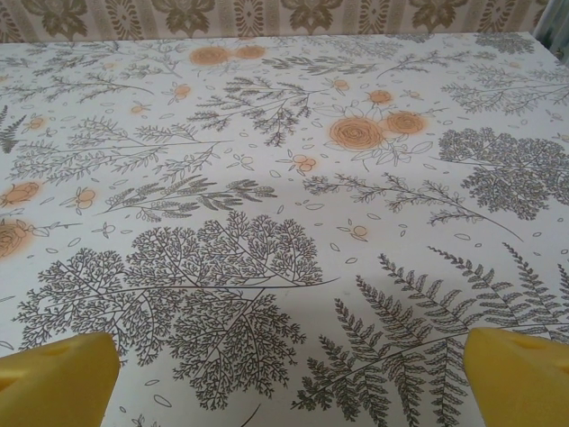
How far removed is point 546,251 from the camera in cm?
19.3

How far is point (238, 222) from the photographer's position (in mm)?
211

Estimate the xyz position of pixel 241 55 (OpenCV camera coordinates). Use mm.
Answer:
(-43, -157, 349)

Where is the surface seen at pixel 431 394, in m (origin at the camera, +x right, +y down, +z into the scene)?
(0.063, 0.077, 0.148)

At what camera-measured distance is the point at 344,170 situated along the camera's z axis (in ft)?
0.78

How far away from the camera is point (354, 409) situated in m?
0.14

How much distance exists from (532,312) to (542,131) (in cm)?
16.2

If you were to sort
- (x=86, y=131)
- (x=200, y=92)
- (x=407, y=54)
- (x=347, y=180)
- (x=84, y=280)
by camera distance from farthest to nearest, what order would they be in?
(x=407, y=54) > (x=200, y=92) > (x=86, y=131) > (x=347, y=180) > (x=84, y=280)

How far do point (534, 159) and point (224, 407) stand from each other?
252mm

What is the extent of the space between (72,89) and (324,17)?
0.906ft

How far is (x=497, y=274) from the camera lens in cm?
18.5

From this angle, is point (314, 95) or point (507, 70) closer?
point (314, 95)

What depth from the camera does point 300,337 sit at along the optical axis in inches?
6.51

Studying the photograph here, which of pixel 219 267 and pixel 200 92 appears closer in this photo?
pixel 219 267

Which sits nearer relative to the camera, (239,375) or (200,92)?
(239,375)

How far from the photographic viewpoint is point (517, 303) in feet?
0.57

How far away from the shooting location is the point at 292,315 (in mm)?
173

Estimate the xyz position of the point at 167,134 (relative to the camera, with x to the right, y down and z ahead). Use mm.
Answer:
(-89, -60, 267)

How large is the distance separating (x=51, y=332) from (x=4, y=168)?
0.478 feet

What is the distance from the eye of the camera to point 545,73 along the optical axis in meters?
0.32

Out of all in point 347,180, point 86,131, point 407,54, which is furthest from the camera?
point 407,54

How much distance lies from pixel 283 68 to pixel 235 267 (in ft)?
0.72

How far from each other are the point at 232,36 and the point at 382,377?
15.70 inches
